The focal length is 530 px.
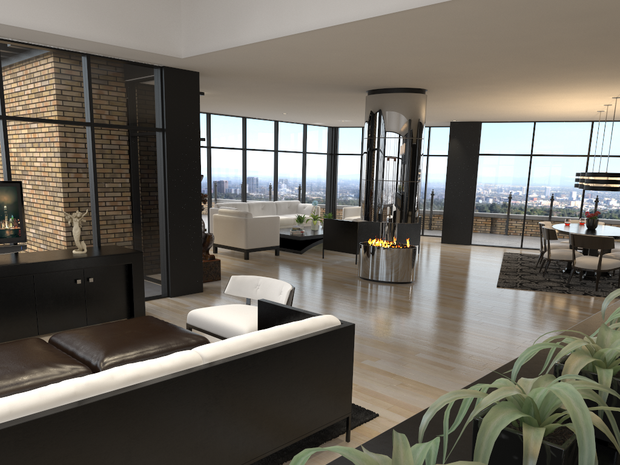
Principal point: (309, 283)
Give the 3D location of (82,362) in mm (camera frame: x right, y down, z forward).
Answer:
(-1442, 501, 3380)

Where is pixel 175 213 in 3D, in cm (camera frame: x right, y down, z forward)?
(-165, -86, 655)

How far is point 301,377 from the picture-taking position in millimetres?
2837

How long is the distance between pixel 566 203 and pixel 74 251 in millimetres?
10046

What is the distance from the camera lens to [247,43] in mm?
4944

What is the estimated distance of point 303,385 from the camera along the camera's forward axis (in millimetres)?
2856

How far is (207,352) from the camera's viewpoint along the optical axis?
2.45 m

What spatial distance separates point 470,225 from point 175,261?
25.4 feet

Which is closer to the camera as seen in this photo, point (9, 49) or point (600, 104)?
point (9, 49)

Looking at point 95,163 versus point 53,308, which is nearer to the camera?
point 53,308

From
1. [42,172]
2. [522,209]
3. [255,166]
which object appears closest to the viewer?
[42,172]

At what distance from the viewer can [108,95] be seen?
583cm

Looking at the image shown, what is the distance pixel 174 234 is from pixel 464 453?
5.93m

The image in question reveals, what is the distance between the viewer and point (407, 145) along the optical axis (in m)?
7.43

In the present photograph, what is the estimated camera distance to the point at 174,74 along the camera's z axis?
6.24 metres

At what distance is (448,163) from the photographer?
12096 millimetres

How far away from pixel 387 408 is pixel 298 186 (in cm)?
1055

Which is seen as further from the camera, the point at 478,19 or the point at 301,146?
the point at 301,146

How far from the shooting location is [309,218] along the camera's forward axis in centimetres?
1150

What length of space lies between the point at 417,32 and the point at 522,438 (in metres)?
4.27

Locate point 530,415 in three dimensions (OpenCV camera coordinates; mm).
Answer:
(371, 223, 901)

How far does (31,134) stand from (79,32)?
1139 mm

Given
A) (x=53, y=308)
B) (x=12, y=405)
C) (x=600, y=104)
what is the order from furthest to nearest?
(x=600, y=104) > (x=53, y=308) > (x=12, y=405)
